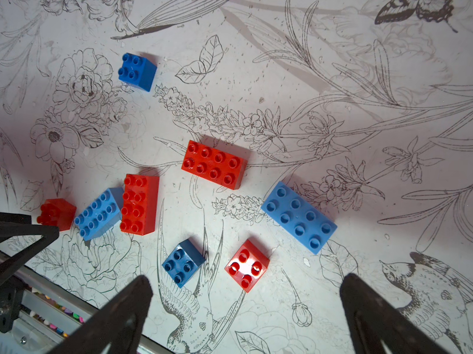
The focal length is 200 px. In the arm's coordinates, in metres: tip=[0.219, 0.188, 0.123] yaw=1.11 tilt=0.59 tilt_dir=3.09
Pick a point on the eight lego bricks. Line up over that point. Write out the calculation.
Eight lego bricks: at (183, 265)
Going straight down, the gripper lands at: (276, 233)
Gap right in the image ≈ -0.094 m
Gap up in the image ≈ -0.031 m
Image right, in the arm's axes = (cos(yaw), sin(yaw)) = (cos(1.11), sin(1.11)) = (0.445, 0.896)
Image up, in the arm's axes = (-sin(yaw), cos(yaw)) = (-0.896, 0.445)
Move = gap right · image right + gap up · image up = -0.094 · (0.445, 0.896) + (-0.031) · (-0.896, 0.445) = (-0.014, -0.098) m
Goal = tip + move = (0.219, 0.188) + (-0.014, -0.098) = (0.205, 0.090) m
Length of the move = √((-0.014)² + (-0.098)²) = 0.099 m
Lined up before moving (within 0.02 m)? 0.099 ≥ 0.02, so no
